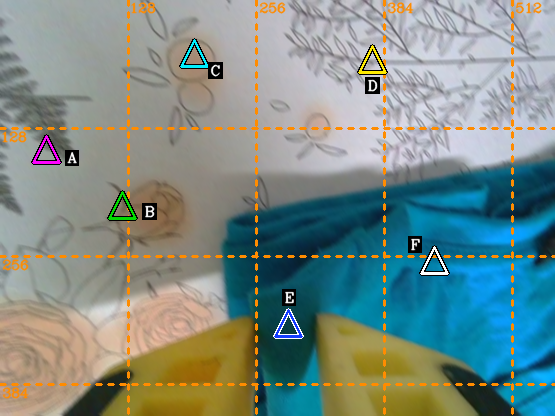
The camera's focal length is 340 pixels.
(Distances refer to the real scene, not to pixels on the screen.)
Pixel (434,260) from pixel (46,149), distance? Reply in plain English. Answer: The distance separating pixel (434,260) and pixel (46,149) is roughly 127 mm.
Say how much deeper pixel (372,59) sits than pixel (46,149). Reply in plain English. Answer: Pixel (372,59) is farther from the camera than pixel (46,149) by 25 mm.
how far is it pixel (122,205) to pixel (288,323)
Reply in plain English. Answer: The straight-line distance between pixel (122,205) and pixel (288,323) is 57 mm.
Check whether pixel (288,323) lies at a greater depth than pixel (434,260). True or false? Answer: false
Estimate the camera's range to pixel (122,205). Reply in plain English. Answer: Looking through the camera, pixel (122,205) is about 96 mm away.
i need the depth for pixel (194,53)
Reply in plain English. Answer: The picture puts pixel (194,53) at a depth of 92 mm.
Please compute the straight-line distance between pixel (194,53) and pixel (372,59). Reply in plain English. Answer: distance from pixel (194,53) to pixel (372,59) is roughly 58 mm
